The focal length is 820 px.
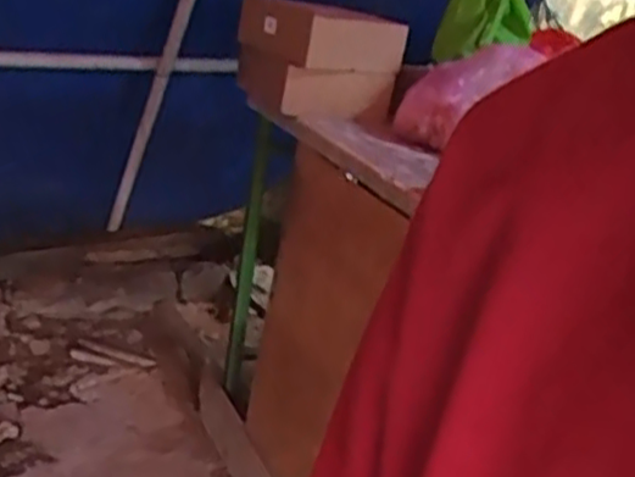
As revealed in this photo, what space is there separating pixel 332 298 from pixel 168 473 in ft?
2.15

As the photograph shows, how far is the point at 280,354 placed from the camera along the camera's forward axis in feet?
5.96

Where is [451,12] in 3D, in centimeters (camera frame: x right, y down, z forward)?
(29.4, -49.5, 181.5)

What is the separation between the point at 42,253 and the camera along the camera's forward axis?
2.76 meters

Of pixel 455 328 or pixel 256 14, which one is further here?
pixel 256 14

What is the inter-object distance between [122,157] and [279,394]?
1.24 m

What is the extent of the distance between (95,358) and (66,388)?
158 millimetres

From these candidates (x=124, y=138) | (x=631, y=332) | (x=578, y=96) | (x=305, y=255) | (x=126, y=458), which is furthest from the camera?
(x=124, y=138)

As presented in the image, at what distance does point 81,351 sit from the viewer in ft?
8.20

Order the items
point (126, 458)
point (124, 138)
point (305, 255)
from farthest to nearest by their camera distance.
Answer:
point (124, 138), point (126, 458), point (305, 255)

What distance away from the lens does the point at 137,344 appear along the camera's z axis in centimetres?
262.2

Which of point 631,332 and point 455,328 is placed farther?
point 455,328

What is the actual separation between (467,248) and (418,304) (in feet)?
0.08

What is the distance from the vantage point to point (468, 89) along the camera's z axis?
1.63m

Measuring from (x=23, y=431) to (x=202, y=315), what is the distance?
815mm

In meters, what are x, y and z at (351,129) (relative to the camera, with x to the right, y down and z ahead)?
(0.072, -0.230, 1.750)

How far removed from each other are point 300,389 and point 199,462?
459 millimetres

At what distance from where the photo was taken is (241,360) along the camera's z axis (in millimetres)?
2199

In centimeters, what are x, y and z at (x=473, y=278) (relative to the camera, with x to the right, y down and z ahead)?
(4.2, 1.1, 22.2)

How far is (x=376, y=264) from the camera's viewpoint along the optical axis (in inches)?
65.08

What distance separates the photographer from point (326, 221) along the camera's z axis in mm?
1682

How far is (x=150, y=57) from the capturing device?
7.848 feet

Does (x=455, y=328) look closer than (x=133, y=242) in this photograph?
Yes
